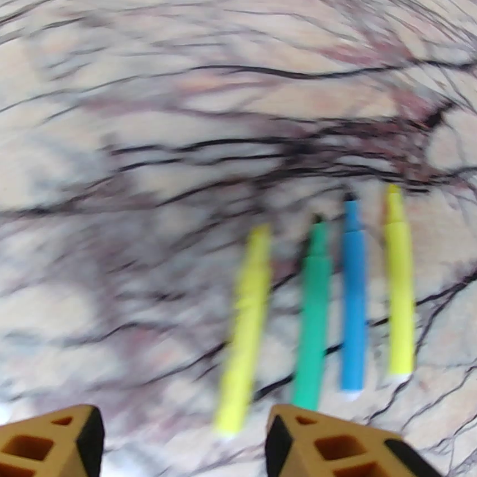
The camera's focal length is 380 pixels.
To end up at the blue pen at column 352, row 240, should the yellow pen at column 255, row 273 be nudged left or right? Right
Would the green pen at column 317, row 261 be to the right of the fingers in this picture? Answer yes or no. Yes
